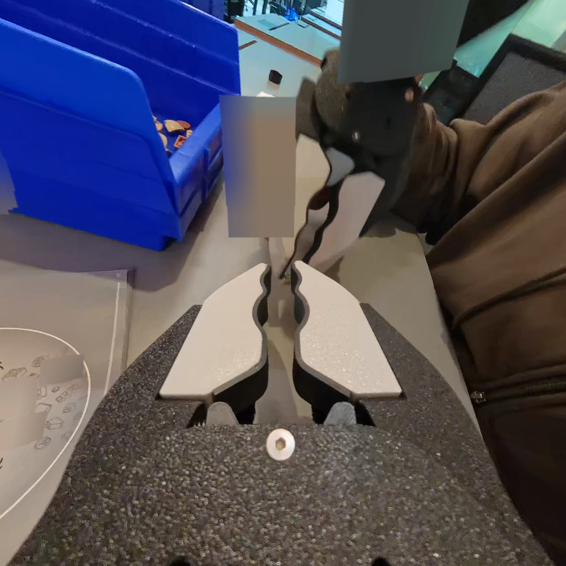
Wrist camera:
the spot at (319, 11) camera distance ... 440.0 cm
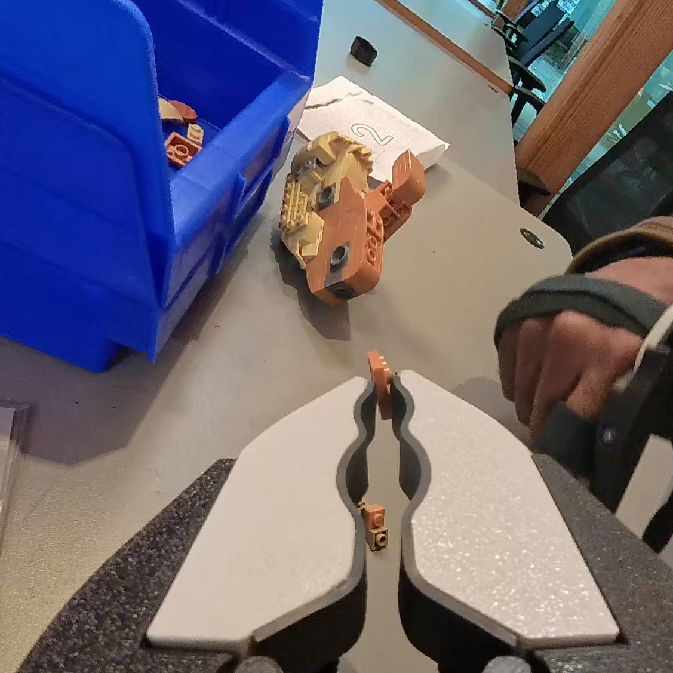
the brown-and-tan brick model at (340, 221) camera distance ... 28.3 cm
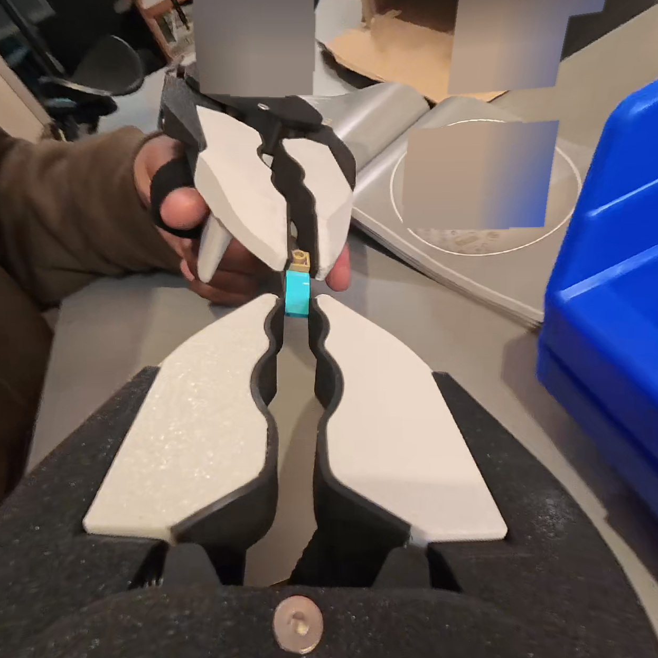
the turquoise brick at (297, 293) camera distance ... 13.8 cm
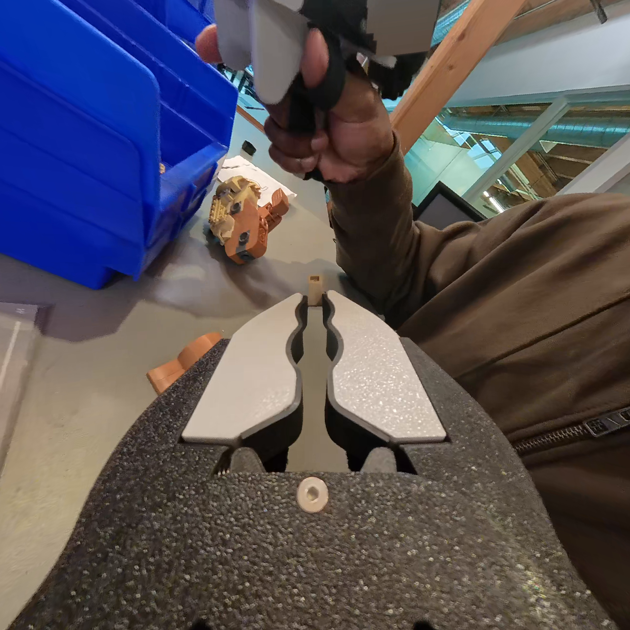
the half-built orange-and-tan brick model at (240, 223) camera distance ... 27.6 cm
